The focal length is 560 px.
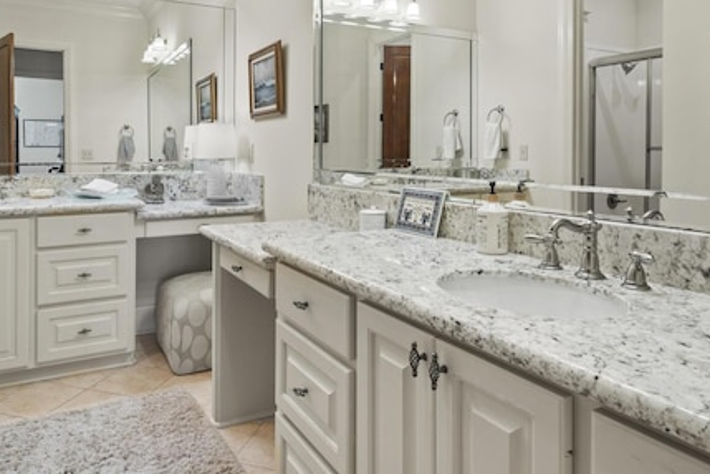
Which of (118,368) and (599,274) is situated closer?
(599,274)

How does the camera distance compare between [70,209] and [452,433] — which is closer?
[452,433]

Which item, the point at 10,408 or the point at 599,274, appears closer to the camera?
the point at 599,274

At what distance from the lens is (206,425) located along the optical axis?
232cm

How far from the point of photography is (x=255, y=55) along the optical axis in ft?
10.4

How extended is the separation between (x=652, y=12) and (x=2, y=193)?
122 inches

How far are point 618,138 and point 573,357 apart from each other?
77cm

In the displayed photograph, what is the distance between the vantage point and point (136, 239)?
3153 millimetres

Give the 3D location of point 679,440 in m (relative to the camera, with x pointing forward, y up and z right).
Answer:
(0.66, -0.22, 0.35)

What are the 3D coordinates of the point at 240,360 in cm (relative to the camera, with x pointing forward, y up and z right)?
(233, -51, -48)

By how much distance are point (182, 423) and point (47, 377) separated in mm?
940

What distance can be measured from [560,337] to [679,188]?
58 centimetres

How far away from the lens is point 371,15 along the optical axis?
2242mm

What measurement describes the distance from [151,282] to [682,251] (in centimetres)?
306

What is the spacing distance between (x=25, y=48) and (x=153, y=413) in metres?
2.13

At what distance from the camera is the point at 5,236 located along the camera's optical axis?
2.53m

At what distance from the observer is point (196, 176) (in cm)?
354

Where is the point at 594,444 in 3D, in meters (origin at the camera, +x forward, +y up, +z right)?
(0.76, -0.26, 0.30)

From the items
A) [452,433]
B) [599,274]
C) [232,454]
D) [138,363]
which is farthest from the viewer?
[138,363]

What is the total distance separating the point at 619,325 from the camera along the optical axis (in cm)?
92

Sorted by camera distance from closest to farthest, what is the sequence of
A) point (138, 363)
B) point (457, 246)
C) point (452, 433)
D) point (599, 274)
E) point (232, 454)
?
point (452, 433) → point (599, 274) → point (457, 246) → point (232, 454) → point (138, 363)

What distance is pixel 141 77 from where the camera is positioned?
334 cm

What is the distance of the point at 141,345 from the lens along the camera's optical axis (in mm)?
3287
